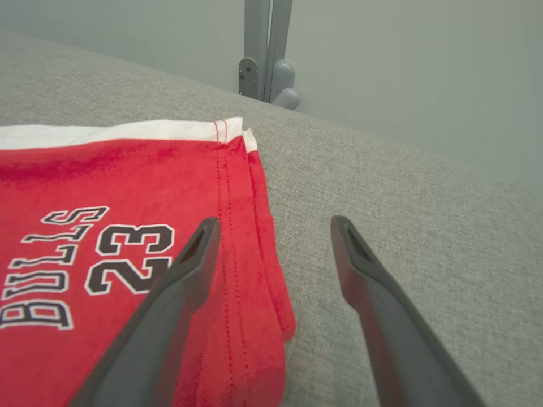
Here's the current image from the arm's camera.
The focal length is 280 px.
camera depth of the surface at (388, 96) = 41 cm
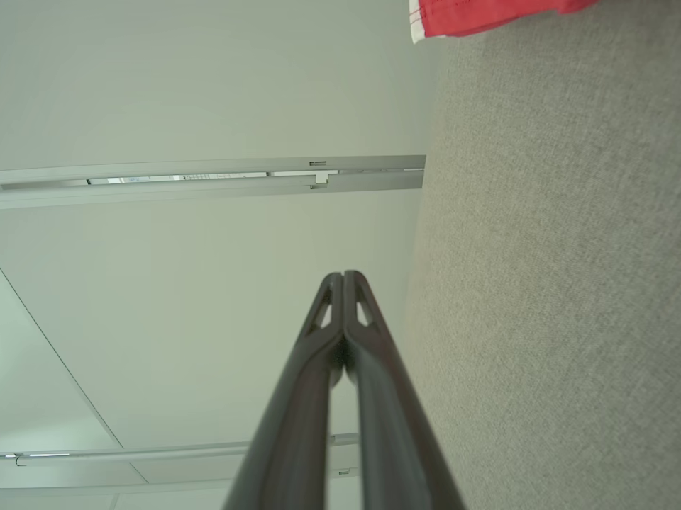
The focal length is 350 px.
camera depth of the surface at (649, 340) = 13 cm
